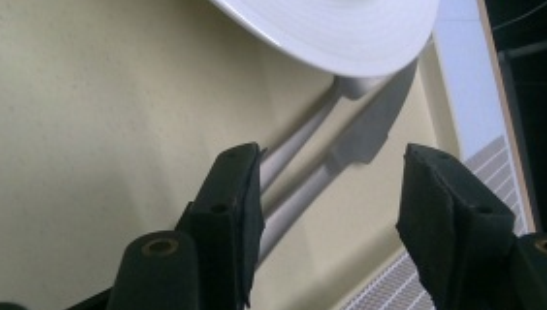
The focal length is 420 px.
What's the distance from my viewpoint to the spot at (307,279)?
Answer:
Around 15.8cm.
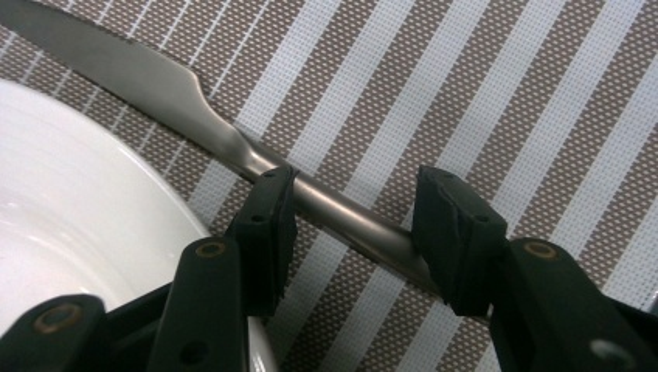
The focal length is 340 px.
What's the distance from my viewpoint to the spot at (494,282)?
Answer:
Around 6.9cm.
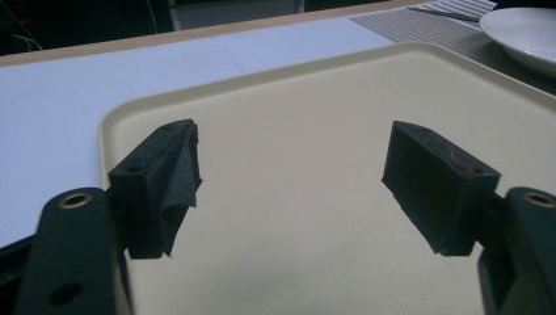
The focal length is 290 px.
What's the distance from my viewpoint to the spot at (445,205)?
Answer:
Around 7.9cm.
